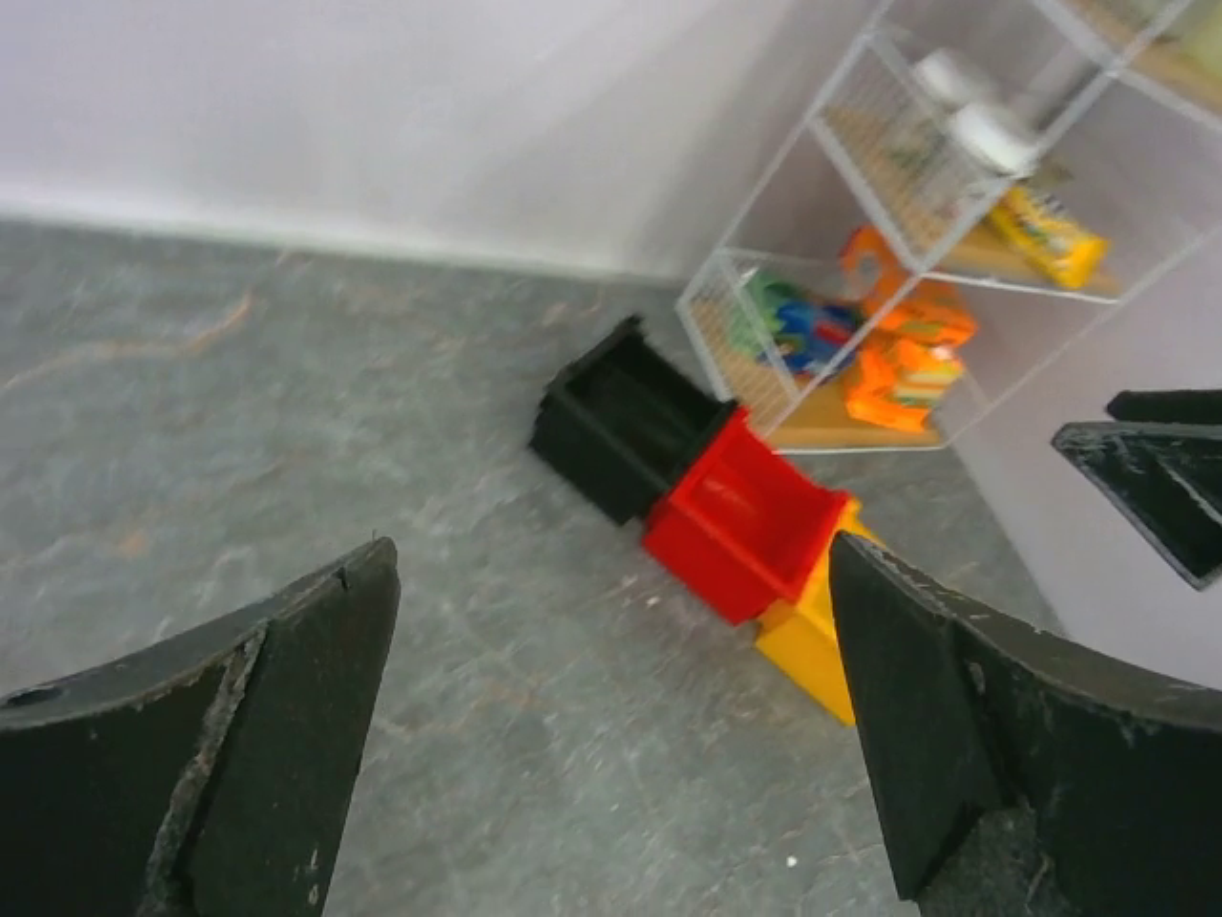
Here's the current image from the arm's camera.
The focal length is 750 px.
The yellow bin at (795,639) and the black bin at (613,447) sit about 199mm from each other.
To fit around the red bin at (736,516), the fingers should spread 118mm.
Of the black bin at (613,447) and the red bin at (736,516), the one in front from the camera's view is the black bin.
